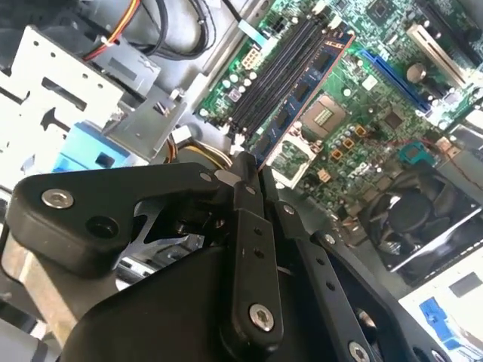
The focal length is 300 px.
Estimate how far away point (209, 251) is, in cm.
8.4
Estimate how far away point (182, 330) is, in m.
0.060
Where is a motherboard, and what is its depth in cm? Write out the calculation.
Pixel: (339, 115)
Edge pixels: (265, 16), (451, 155)
Size in the image = sqrt((451 - 265)^2 + (155 - 16)^2) = 232 px
Actual size: about 24.7 cm
Depth = focal length * actual size / size in the image = 300 * 24.7 / 232 = 31.9 cm
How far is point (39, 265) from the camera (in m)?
0.064
